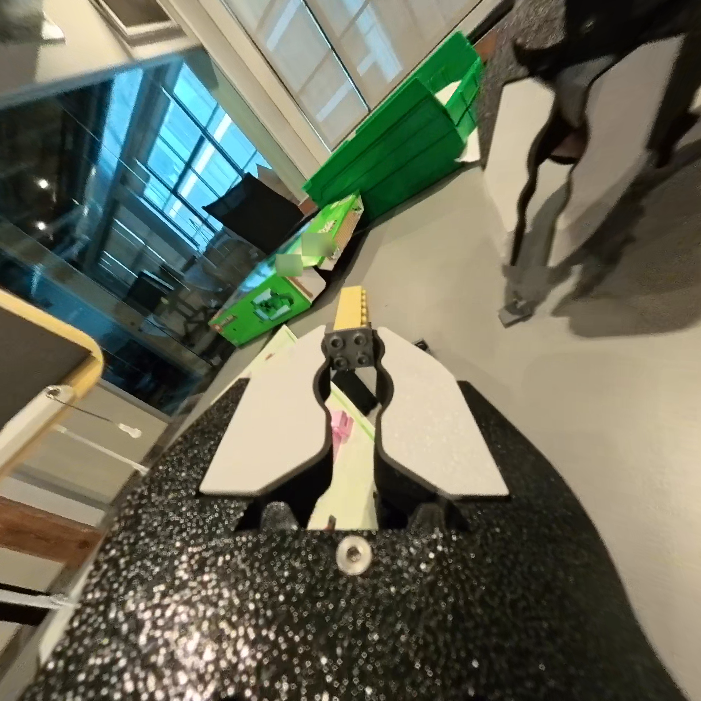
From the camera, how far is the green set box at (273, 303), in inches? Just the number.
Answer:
19.3
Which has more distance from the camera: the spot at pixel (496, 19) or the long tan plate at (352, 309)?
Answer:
spot at pixel (496, 19)
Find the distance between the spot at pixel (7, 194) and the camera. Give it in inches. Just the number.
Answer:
130.1
